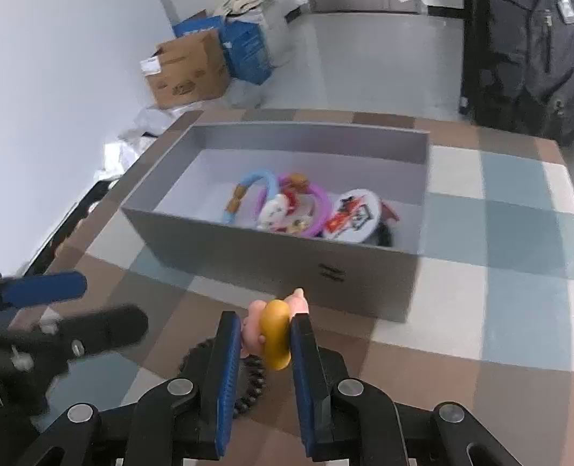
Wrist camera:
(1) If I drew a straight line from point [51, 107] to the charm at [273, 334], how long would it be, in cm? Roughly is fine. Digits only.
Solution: 108
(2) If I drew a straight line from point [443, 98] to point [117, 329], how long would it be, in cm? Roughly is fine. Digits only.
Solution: 127
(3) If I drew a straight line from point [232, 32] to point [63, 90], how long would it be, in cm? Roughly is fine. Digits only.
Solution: 69
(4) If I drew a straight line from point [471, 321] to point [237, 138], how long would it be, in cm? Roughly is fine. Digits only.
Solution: 20
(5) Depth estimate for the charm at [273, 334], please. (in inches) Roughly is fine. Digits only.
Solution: 4
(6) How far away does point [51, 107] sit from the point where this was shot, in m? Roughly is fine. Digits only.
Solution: 0.79
